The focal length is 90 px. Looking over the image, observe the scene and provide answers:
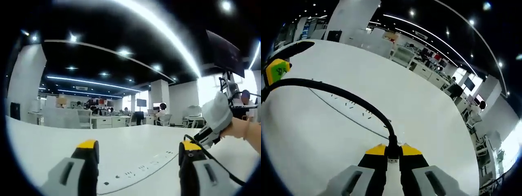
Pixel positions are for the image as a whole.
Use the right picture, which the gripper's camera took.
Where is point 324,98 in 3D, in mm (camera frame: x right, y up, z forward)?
(-151, 11, 150)

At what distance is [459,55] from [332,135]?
596.9 centimetres

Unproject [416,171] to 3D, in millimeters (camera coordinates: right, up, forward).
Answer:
(23, -63, 62)

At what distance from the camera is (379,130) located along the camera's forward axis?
163mm

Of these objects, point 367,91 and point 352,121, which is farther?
point 367,91

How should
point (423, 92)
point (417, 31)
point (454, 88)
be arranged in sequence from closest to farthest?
point (423, 92)
point (454, 88)
point (417, 31)

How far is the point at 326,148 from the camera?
91 millimetres

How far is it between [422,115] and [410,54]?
1818mm

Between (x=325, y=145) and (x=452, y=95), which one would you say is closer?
(x=325, y=145)

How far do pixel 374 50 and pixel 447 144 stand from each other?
1046 millimetres

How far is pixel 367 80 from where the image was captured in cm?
28.3

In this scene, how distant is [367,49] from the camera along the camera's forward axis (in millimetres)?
817

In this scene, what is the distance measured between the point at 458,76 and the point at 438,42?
2.629m

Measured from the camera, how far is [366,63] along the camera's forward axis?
15.78 inches

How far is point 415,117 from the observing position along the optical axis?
24.3 cm

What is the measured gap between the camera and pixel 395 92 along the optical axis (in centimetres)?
29.9

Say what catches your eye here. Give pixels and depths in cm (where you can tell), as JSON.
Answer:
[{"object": "white desktop", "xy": [424, 110], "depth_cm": 29.7}, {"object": "black USB plug", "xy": [393, 153], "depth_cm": 9.4}, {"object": "thick black data cable", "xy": [342, 92]}]

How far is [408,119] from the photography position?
0.225 m
